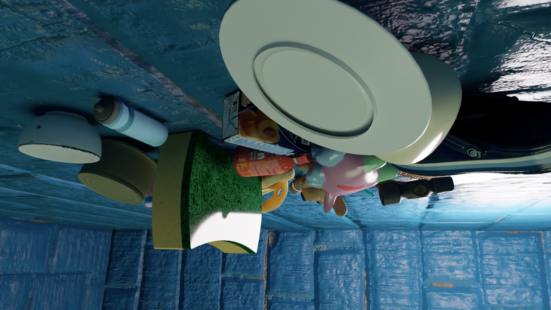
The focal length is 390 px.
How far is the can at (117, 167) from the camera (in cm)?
74.8
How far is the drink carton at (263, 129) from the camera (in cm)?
53.9
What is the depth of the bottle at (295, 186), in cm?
100.5
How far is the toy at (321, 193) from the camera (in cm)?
85.6
